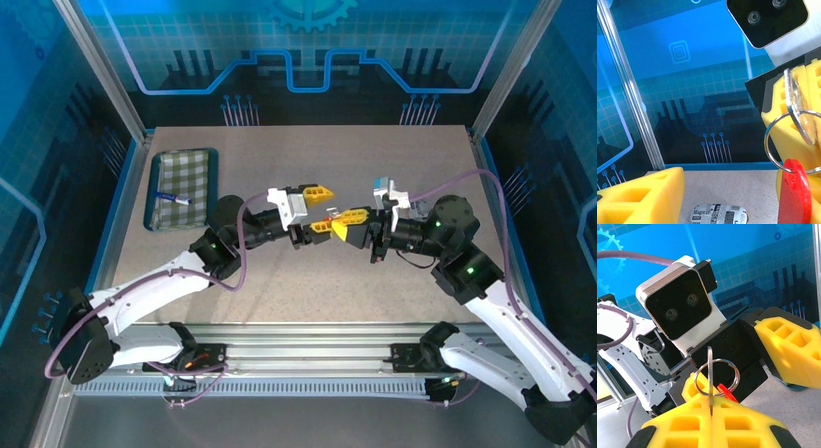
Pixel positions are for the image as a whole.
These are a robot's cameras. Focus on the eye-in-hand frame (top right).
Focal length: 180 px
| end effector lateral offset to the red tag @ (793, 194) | right: 0.025 m |
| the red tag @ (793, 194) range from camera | 0.071 m |
